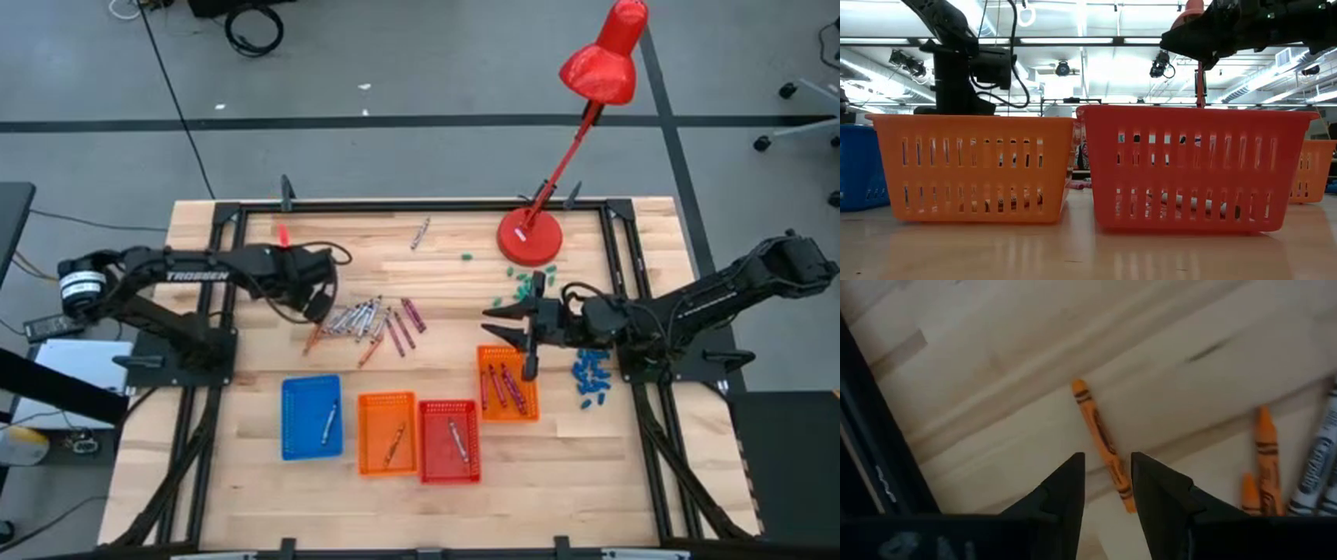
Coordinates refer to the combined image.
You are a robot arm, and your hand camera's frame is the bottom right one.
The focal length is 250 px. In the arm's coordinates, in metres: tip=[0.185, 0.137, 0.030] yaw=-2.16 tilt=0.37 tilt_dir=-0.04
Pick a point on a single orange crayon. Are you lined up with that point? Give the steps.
Single orange crayon: pixel (1101, 436)
Spot straight below the gripper: (1121, 452)
Gap right in the picture ~ -0.012 m
Gap up in the picture ~ 0.010 m
Picture right, in the arm's axes = (cos(yaw), sin(yaw)) = (cos(-2.16), sin(-2.16)) = (-0.556, -0.831)
Picture up, in the arm's axes = (-sin(yaw), cos(yaw)) = (0.831, -0.556)
Move = gap right * picture right + gap up * picture up = -0.012 * (-0.556, -0.831) + 0.010 * (0.831, -0.556) = (0.015, 0.004) m
New position = tip + move = (0.185, 0.137) + (0.015, 0.004) = (0.200, 0.141) m
Distance to move = sqrt(0.015**2 + 0.004**2) = 0.016 m
Lined up (within 0.02 m)? 0.016 < 0.02, so yes
